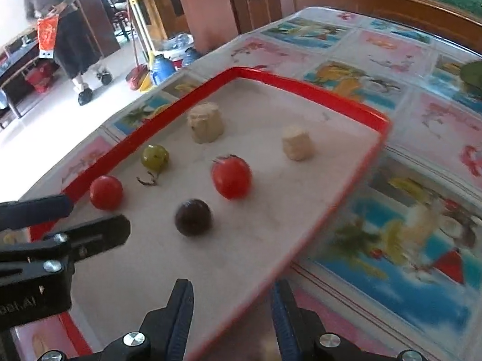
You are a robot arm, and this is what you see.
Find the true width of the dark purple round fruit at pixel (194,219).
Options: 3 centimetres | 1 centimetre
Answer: 3 centimetres
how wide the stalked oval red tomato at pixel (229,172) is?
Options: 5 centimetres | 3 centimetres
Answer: 3 centimetres
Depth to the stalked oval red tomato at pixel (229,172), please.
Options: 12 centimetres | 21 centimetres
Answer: 21 centimetres
